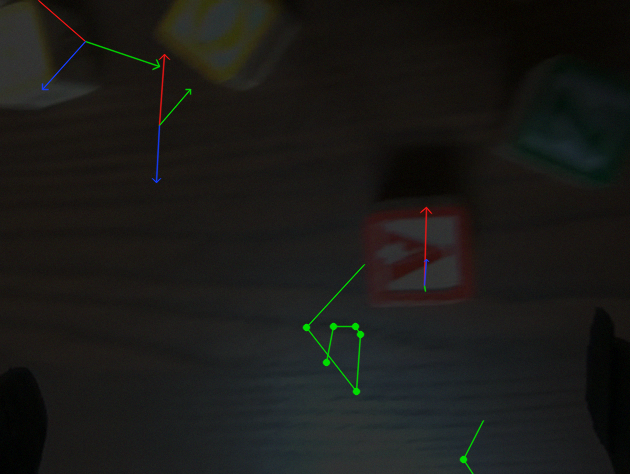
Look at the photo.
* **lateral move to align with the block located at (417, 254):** Right 3.6cm.
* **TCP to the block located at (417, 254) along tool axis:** 7.3cm.
